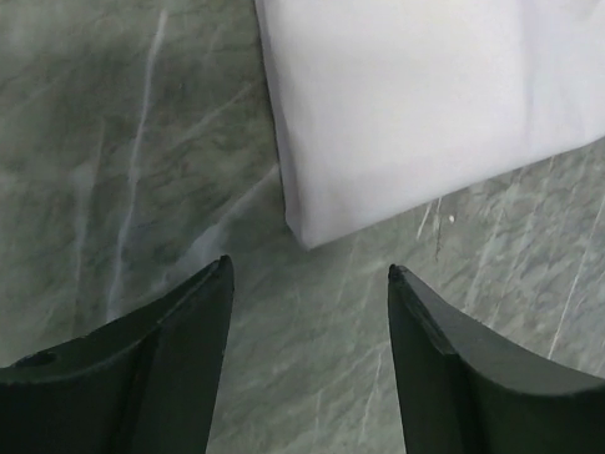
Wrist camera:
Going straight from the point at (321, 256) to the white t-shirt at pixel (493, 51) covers 4.2 inches.
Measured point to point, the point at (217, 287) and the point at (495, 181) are 6.5 inches apart.
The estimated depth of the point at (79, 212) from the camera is 5.6 inches.
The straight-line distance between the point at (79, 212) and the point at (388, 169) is 4.0 inches.
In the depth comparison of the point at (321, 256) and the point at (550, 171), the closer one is the point at (321, 256).
